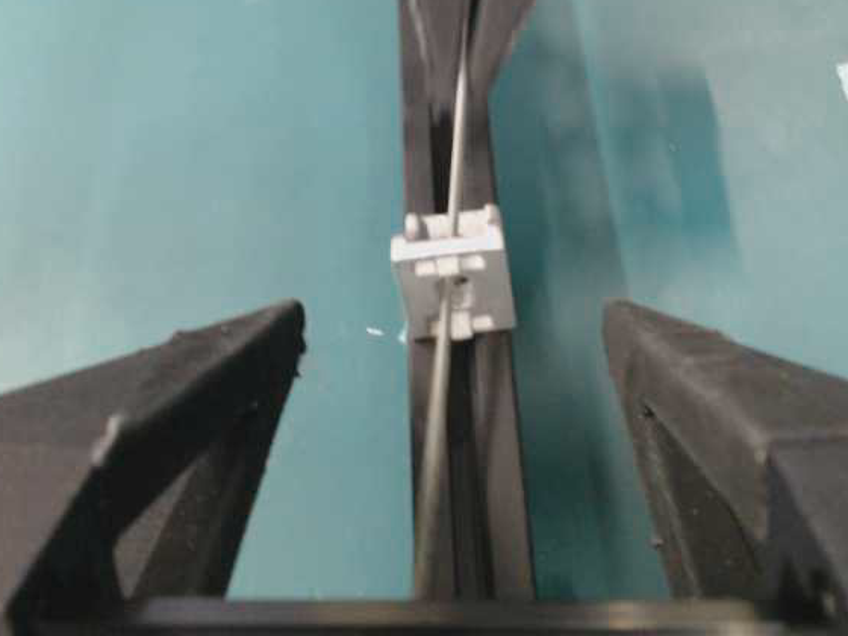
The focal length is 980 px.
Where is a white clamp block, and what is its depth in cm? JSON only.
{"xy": [427, 256], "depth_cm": 16.4}
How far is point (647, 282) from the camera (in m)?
0.231
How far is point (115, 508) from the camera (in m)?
0.078
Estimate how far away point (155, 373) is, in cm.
9.7
